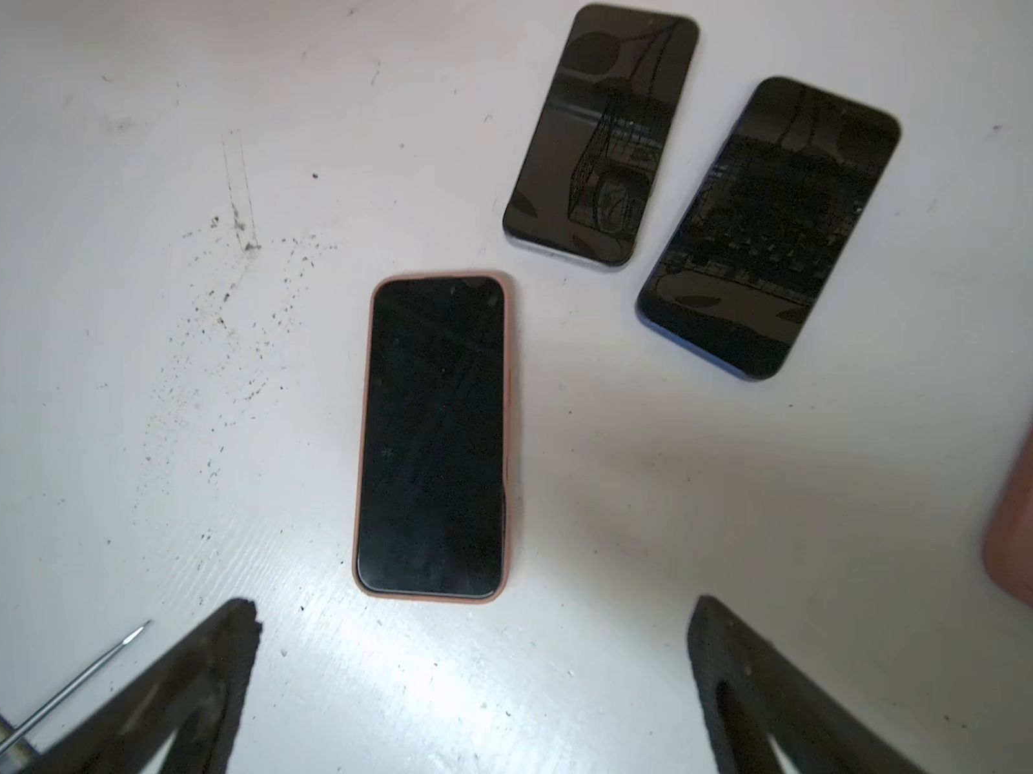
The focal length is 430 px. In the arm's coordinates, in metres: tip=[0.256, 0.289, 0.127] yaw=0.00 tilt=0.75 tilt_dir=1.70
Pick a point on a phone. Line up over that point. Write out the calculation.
Phone: at (433, 436)
Where the gripper would land: (495, 562)
Gap right in the picture ≈ -0.029 m
Gap up in the picture ≈ 0.055 m
Picture right, in the arm's axes = (cos(yaw), sin(yaw)) = (cos(0.00), sin(0.00)) = (1.000, 0.000)
Picture up, in the arm's axes = (-sin(yaw), cos(yaw)) = (0.000, 1.000)
Move = gap right × picture right + gap up × picture up = -0.029 × (1.000, 0.000) + 0.055 × (0.000, 1.000) = (-0.029, 0.055) m
Goal = tip + move = (0.256, 0.289) + (-0.029, 0.055) = (0.227, 0.344) m
Distance to move = √((-0.029)² + 0.055²) = 0.062 m
Lined up before moving (within 0.02 m)? 0.062 ≥ 0.02, so no
